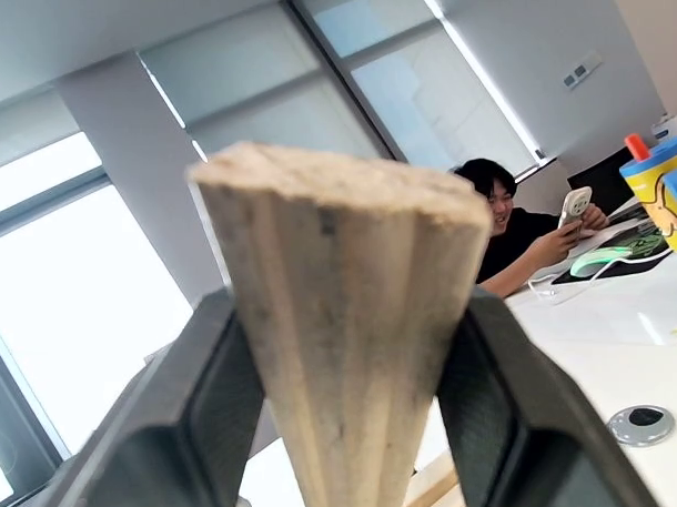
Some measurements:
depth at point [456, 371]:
7 cm
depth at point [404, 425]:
8 cm
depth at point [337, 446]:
8 cm
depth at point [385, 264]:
6 cm
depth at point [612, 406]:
36 cm
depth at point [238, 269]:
6 cm
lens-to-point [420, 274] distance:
6 cm
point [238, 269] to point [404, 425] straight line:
5 cm
